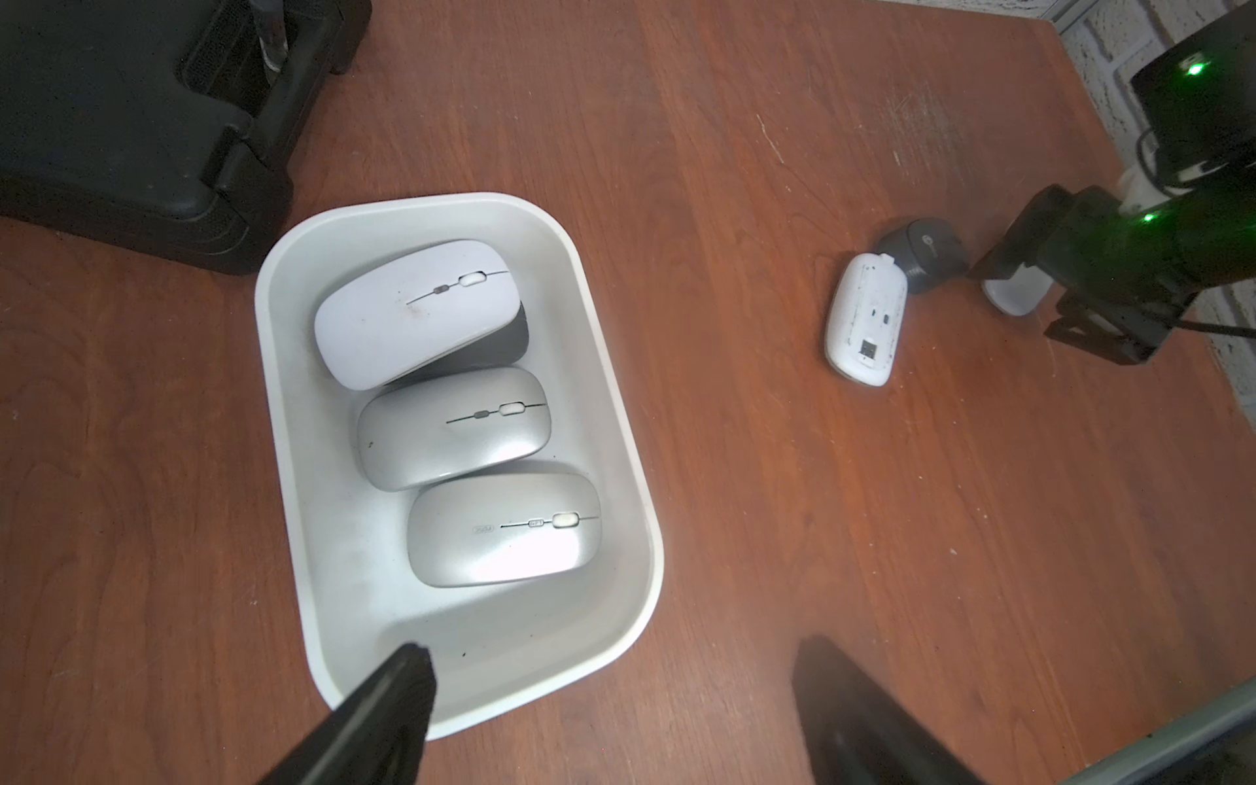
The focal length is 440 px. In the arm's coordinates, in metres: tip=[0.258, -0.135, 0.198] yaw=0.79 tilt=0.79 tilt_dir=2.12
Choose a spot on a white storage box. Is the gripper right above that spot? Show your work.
White storage box: pixel (517, 639)
Spot straight below the gripper: (548, 585)
Error right in the image ≈ -0.018 m
Error up in the image ≈ -0.026 m
Image right, in the arm's axes = (cos(yaw), sin(yaw)) = (cos(0.79), sin(0.79)) = (0.704, 0.710)
Image up, in the arm's axes = (-sin(yaw), cos(yaw)) = (-0.710, 0.704)
Move = error right * image right + error up * image up = -0.018 * (0.704, 0.710) + (-0.026) * (-0.710, 0.704) = (0.006, -0.031) m
New position = tip + move = (0.258, -0.135) + (0.006, -0.031) = (0.264, -0.166) m
Length of the move = sqrt(0.006^2 + (-0.031)^2) = 0.032 m
Lined up (within 0.02 m)? 0.032 >= 0.02, so no
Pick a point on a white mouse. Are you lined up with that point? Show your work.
White mouse: pixel (438, 298)
Spot straight below the gripper: (548, 585)
Error right in the image ≈ -0.071 m
Error up in the image ≈ 0.145 m
Image right, in the arm's axes = (cos(yaw), sin(yaw)) = (cos(0.79), sin(0.79)) = (0.704, 0.710)
Image up, in the arm's axes = (-sin(yaw), cos(yaw)) = (-0.710, 0.704)
Move = error right * image right + error up * image up = -0.071 * (0.704, 0.710) + 0.145 * (-0.710, 0.704) = (-0.153, 0.052) m
New position = tip + move = (0.258, -0.135) + (-0.153, 0.052) = (0.105, -0.083) m
Length of the move = sqrt((-0.153)^2 + 0.052^2) = 0.162 m
Lined up (within 0.02 m)? 0.162 >= 0.02, so no
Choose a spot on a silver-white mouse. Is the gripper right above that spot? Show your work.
Silver-white mouse: pixel (494, 527)
Spot straight below the gripper: (548, 585)
Error right in the image ≈ -0.034 m
Error up in the image ≈ 0.031 m
Image right, in the arm's axes = (cos(yaw), sin(yaw)) = (cos(0.79), sin(0.79)) = (0.704, 0.710)
Image up, in the arm's axes = (-sin(yaw), cos(yaw)) = (-0.710, 0.704)
Move = error right * image right + error up * image up = -0.034 * (0.704, 0.710) + 0.031 * (-0.710, 0.704) = (-0.046, -0.002) m
New position = tip + move = (0.258, -0.135) + (-0.046, -0.002) = (0.212, -0.137) m
Length of the move = sqrt((-0.046)^2 + (-0.002)^2) = 0.046 m
Lined up (within 0.02 m)? 0.046 >= 0.02, so no
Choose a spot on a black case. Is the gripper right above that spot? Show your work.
Black case: pixel (150, 132)
Spot straight below the gripper: (548, 585)
Error right in the image ≈ -0.212 m
Error up in the image ≈ 0.210 m
Image right, in the arm's axes = (cos(yaw), sin(yaw)) = (cos(0.79), sin(0.79)) = (0.704, 0.710)
Image up, in the arm's axes = (-sin(yaw), cos(yaw)) = (-0.710, 0.704)
Move = error right * image right + error up * image up = -0.212 * (0.704, 0.710) + 0.210 * (-0.710, 0.704) = (-0.298, -0.003) m
New position = tip + move = (0.258, -0.135) + (-0.298, -0.003) = (-0.040, -0.138) m
Length of the move = sqrt((-0.298)^2 + (-0.003)^2) = 0.298 m
Lined up (within 0.02 m)? 0.298 >= 0.02, so no
